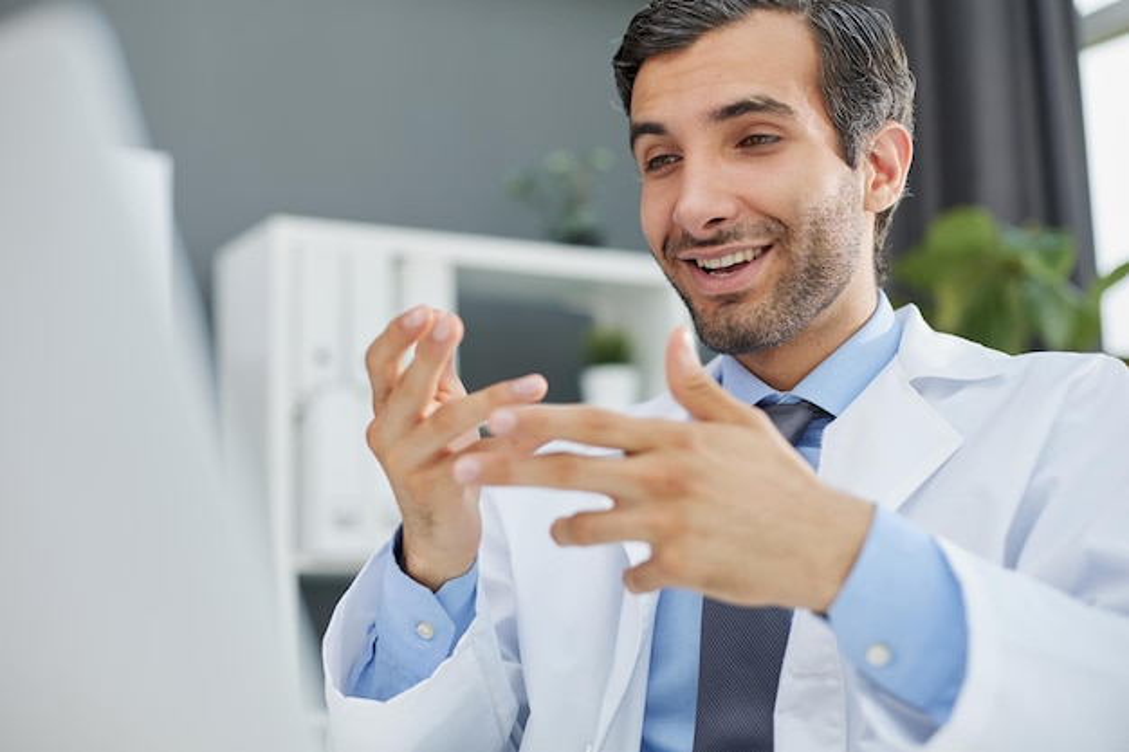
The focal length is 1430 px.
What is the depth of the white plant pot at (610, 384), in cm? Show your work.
Edges: (579, 386), (640, 386)
Actual span ~ 15.3 cm
Apparent span = 640 - 579 = 61 px
Distance from the camera = focal length * actual span / apparent span = 1430 * 15.3 / 61 = 358.7 cm
